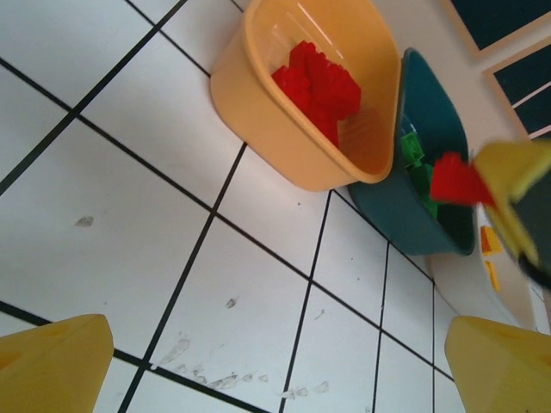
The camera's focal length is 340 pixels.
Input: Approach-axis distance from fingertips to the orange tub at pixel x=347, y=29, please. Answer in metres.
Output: 0.370
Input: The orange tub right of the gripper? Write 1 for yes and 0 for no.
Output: 1
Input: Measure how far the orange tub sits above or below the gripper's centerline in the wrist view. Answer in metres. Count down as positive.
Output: -0.084
